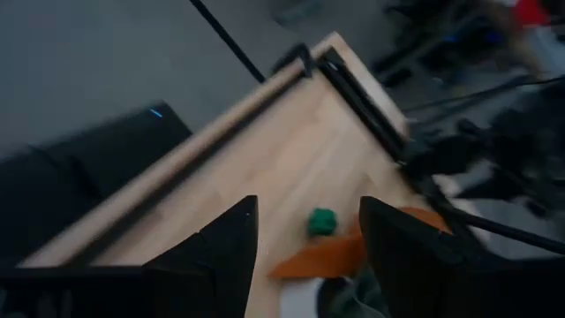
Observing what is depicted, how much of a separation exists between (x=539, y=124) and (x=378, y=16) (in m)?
3.02

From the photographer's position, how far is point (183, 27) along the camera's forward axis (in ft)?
4.98

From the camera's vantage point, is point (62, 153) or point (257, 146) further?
point (62, 153)

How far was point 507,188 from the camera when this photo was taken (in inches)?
15.60

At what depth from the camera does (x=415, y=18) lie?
2932mm

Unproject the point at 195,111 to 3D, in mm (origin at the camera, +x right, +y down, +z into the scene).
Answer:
(-425, -239, 1367)

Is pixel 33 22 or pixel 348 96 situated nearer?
pixel 348 96

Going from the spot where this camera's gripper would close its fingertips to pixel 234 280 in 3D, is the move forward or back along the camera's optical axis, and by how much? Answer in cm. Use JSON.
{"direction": "back", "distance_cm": 3.6}

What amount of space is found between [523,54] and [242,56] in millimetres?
1729

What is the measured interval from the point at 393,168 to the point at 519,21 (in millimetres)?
1793

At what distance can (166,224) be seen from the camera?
1.165 feet

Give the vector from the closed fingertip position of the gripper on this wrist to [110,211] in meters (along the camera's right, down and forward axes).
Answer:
(-0.205, 0.037, 0.210)

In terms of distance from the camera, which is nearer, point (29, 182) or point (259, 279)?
point (259, 279)

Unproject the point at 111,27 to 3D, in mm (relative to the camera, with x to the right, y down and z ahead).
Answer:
(-789, -611, 1292)

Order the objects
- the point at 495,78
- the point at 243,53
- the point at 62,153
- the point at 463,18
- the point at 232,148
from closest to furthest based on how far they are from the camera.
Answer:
1. the point at 232,148
2. the point at 62,153
3. the point at 243,53
4. the point at 463,18
5. the point at 495,78

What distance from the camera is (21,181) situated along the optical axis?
1.663ft

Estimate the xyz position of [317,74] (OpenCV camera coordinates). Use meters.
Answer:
(0.074, -0.196, 0.643)

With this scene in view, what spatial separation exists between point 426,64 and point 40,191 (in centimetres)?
282.1

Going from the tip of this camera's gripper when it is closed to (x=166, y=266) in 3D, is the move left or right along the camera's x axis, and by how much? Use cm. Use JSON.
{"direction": "left", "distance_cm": 3.4}

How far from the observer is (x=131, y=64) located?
4.184 feet

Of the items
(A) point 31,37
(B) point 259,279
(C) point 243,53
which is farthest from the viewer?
(C) point 243,53

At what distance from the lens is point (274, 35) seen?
190.7 cm

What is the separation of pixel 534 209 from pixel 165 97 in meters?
1.32

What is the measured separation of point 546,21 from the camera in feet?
5.51

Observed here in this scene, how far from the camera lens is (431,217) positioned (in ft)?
1.38

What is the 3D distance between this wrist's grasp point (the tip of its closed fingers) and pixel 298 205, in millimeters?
381

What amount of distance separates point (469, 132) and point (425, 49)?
2.35 m
